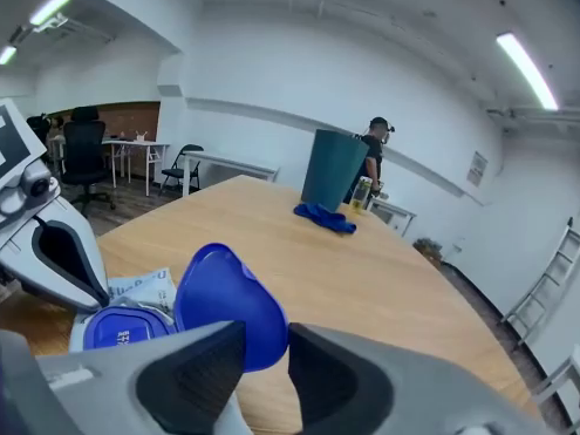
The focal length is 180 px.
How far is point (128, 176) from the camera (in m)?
2.580
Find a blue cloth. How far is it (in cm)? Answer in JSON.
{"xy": [336, 222], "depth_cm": 47.7}
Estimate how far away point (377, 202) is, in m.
2.033
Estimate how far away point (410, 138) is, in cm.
193.3
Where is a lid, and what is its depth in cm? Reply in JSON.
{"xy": [216, 290], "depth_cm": 12.8}
